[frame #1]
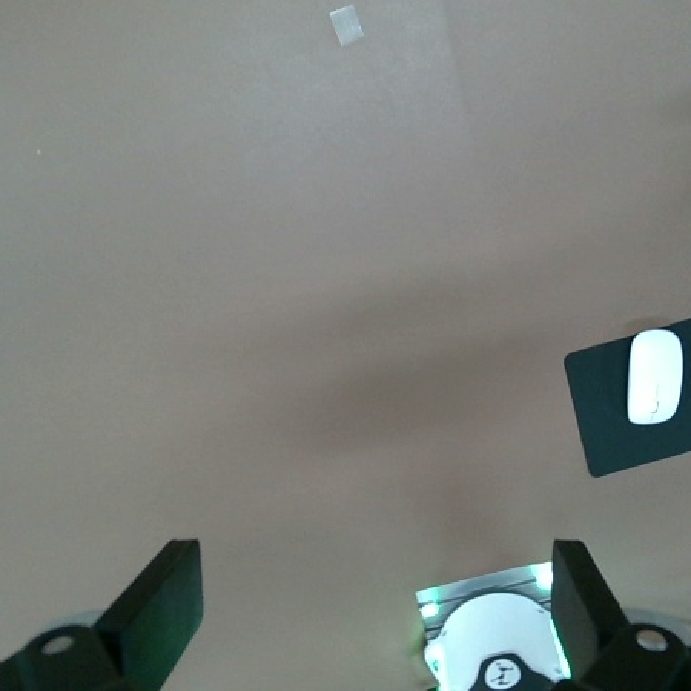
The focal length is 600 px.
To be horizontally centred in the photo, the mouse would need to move left.
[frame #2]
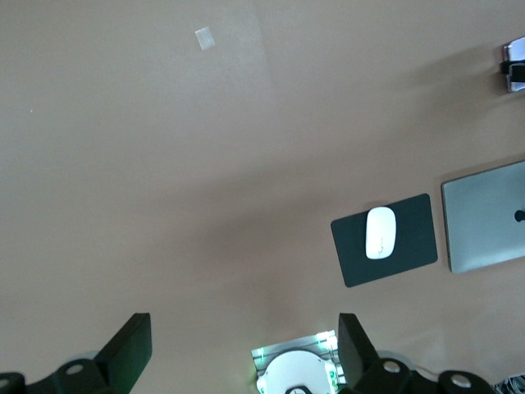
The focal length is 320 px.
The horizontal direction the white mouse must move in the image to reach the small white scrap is left.
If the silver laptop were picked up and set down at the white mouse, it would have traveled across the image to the left.
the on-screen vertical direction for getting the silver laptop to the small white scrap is up
